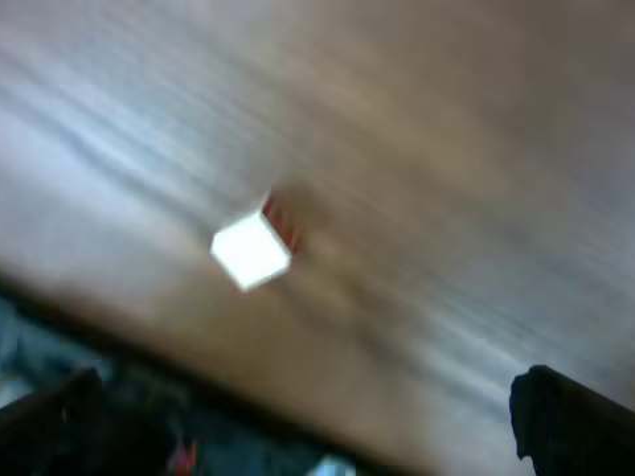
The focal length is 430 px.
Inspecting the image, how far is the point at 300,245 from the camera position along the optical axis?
0.781 feet

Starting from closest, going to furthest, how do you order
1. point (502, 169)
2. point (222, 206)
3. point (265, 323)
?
1. point (502, 169)
2. point (222, 206)
3. point (265, 323)

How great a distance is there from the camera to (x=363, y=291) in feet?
0.809

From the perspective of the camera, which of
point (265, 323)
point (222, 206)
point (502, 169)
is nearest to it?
point (502, 169)

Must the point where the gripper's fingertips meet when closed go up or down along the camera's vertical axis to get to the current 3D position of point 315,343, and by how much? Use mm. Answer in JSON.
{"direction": "down", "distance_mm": 32}

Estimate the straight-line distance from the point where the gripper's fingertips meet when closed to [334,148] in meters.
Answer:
0.140

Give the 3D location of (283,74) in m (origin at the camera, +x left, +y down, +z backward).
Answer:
(0.016, -0.076, -0.198)

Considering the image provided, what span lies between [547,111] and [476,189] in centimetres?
4.5

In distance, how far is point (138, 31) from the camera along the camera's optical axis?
19.8 centimetres

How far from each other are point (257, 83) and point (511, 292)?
0.172 meters

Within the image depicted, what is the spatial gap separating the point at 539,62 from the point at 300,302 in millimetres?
170

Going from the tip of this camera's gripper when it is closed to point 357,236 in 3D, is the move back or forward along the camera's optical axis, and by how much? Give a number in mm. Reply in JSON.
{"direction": "forward", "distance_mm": 136}

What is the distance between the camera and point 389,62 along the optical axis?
0.190 metres

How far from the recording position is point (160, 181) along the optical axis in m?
0.232

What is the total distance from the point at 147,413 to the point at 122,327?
0.059 m

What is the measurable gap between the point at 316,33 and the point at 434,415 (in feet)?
0.792

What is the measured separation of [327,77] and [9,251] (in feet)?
0.751

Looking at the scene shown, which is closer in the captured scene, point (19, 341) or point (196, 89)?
point (196, 89)

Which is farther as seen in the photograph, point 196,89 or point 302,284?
point 302,284

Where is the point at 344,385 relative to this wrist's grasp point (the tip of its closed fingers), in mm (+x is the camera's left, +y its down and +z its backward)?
(-19, 63, -187)

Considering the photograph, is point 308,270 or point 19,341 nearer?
point 308,270

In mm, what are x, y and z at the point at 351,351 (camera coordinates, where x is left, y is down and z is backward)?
(-21, 71, -267)

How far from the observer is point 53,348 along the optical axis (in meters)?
0.270

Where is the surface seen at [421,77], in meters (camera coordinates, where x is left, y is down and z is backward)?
(-0.046, -0.072, -0.191)

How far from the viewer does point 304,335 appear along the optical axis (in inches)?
10.50

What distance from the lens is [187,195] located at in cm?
23.4

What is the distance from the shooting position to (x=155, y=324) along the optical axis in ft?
0.919
